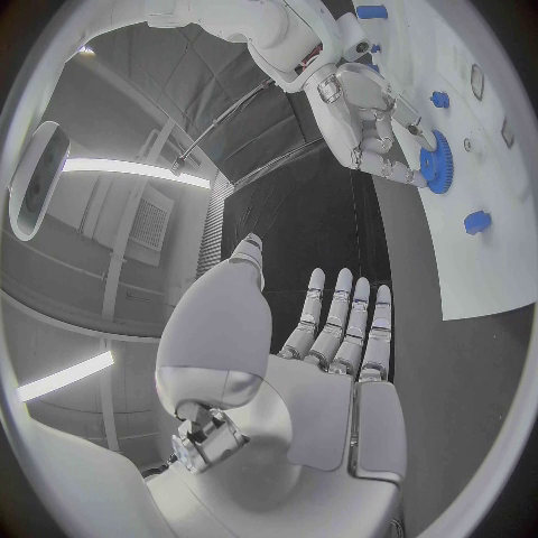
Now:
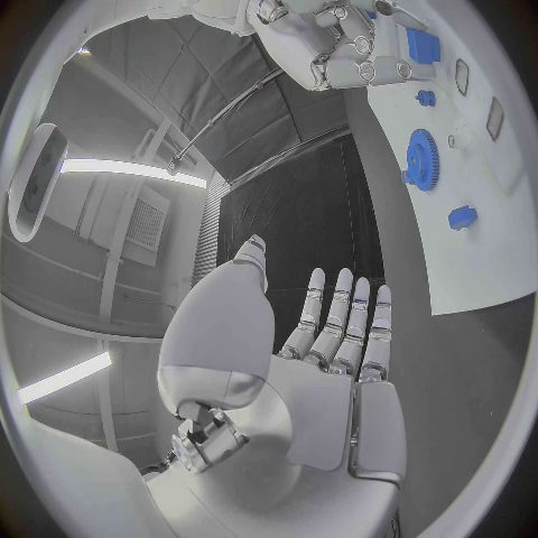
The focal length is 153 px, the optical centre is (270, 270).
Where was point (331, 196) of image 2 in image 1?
[336, 198]
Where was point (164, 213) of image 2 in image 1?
[167, 213]
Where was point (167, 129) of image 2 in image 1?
[171, 129]
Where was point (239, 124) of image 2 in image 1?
[243, 125]
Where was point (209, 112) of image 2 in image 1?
[213, 112]
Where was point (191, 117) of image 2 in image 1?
[195, 117]
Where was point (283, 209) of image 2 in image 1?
[287, 210]
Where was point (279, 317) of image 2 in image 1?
[280, 318]
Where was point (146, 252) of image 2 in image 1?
[149, 252]
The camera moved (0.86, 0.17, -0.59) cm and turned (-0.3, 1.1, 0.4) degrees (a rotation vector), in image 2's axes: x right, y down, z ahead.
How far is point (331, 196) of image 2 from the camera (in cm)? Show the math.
Same point in image 1: (336, 198)
Lens distortion: too large to triangulate
Depth ≈ 76.9 cm
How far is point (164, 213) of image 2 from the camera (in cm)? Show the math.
Same point in image 1: (167, 213)
Lens distortion: too large to triangulate
Depth ≈ 180.0 cm
